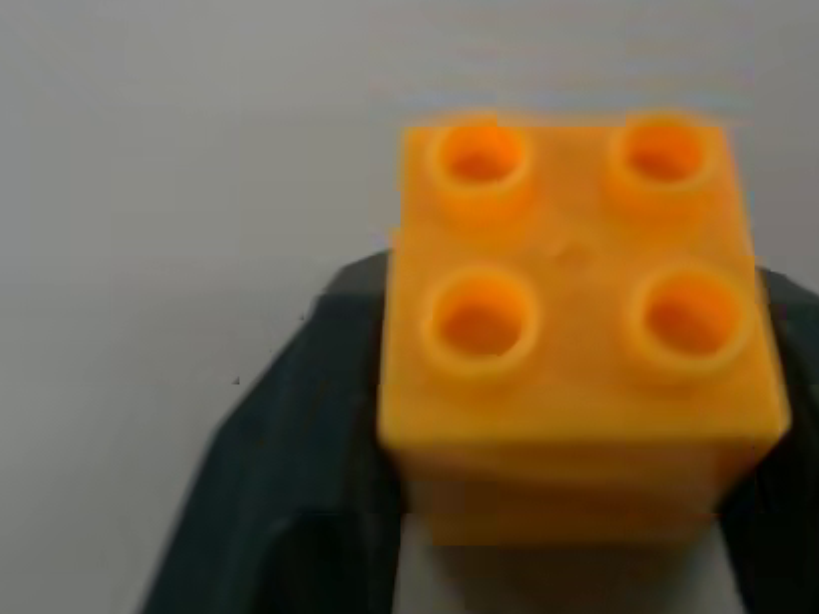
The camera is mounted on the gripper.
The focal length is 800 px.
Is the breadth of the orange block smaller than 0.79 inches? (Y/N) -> N
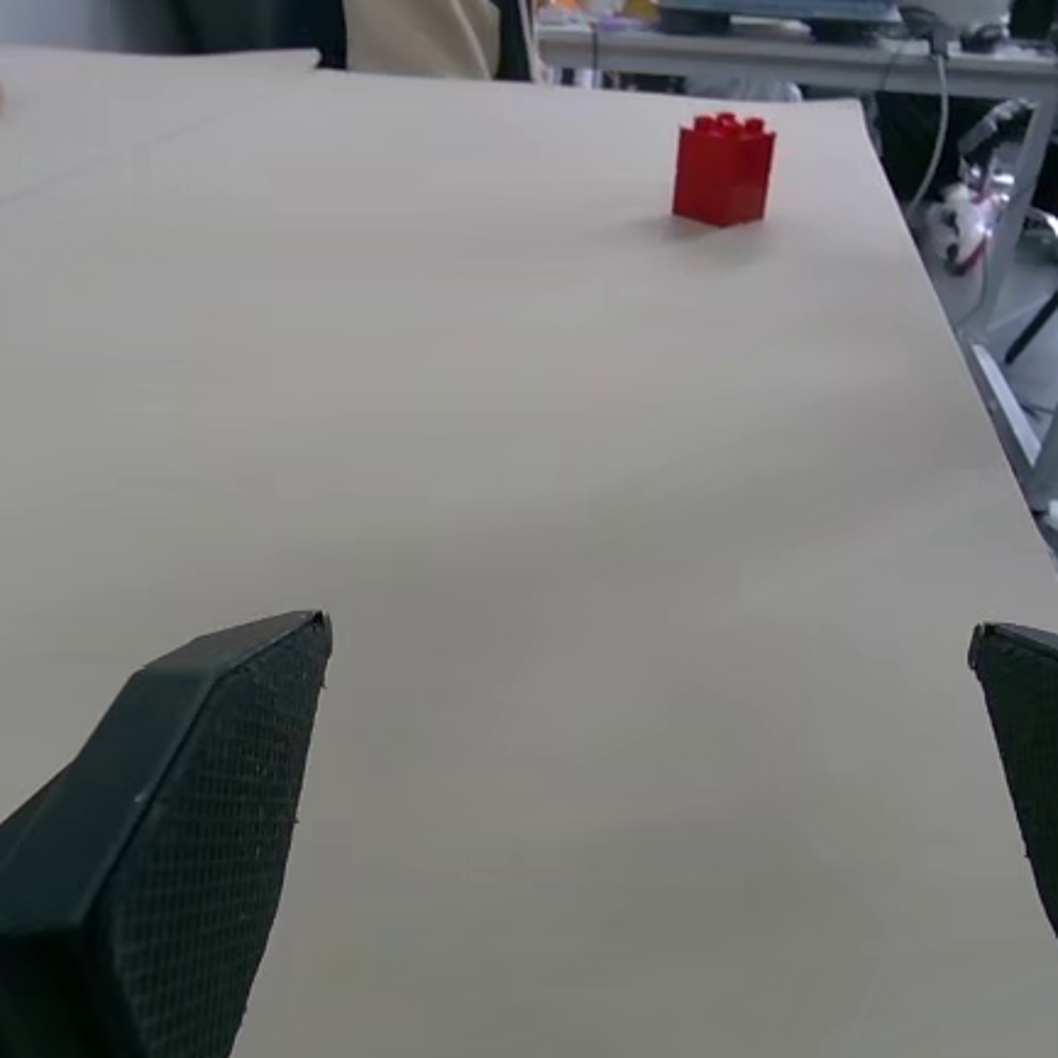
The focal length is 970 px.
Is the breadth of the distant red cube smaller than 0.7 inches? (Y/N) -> N
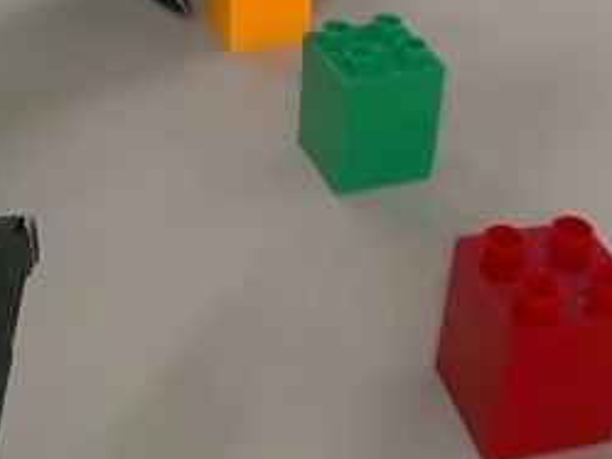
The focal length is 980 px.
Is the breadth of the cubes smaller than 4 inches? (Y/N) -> Y
